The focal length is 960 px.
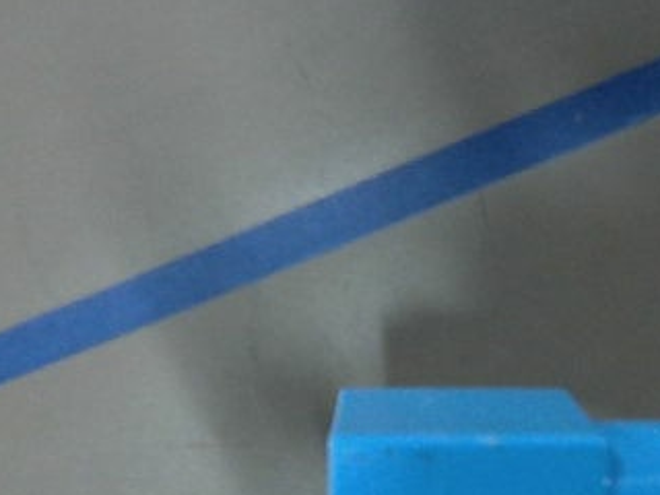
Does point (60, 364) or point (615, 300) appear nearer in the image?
point (615, 300)

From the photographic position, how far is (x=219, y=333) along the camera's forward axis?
0.199m

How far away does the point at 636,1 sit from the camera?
17.9 cm

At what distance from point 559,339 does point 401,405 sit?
55 mm

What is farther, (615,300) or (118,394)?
(118,394)

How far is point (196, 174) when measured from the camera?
0.648 ft

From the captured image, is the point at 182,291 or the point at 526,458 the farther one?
the point at 182,291

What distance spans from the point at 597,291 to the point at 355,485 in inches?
3.14

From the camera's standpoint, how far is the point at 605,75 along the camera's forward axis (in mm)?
181

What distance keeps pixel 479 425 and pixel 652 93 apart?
0.085 meters

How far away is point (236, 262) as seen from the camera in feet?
0.648

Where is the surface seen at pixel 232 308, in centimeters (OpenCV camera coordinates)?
(-2.0, 1.2, 19.8)

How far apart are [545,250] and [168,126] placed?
3.10 inches

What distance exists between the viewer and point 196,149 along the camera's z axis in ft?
0.647

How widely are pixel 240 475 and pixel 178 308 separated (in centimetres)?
3.7

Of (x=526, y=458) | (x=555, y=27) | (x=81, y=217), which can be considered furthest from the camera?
(x=81, y=217)

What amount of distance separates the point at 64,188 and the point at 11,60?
0.027m

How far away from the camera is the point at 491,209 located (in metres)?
0.187

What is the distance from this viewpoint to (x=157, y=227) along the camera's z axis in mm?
200

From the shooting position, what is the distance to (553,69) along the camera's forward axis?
0.601 ft

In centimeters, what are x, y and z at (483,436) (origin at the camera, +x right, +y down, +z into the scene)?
(2.0, 2.5, 12.5)

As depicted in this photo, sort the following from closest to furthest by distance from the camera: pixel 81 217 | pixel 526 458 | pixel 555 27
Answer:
pixel 526 458, pixel 555 27, pixel 81 217

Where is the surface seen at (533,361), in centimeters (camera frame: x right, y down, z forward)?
(4.1, 2.3, 18.8)
